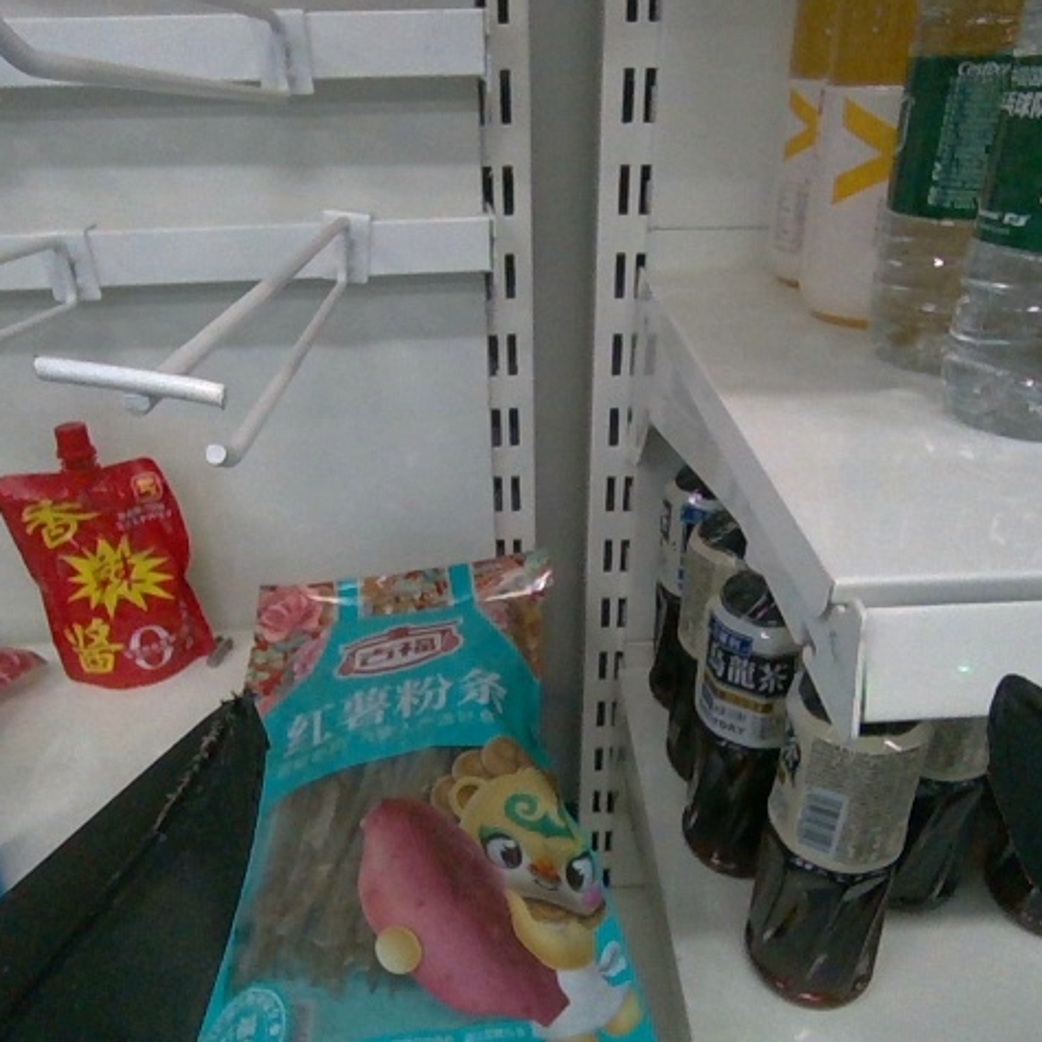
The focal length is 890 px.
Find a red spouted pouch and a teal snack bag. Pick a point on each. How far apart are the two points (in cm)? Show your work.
Red spouted pouch: pixel (99, 536), depth ~ 52.5 cm
Teal snack bag: pixel (422, 904), depth ~ 36.6 cm
Offset across the image ~ 26.4 cm
Depth offset = 52.5 - 36.6 = 15.9 cm
Total distance = sqrt(offset across the image**2 + depth offset**2) = sqrt(26.4**2 + 15.9**2) = 30.8 cm
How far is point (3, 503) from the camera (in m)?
0.503
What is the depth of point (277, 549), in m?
0.598
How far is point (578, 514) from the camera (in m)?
0.629
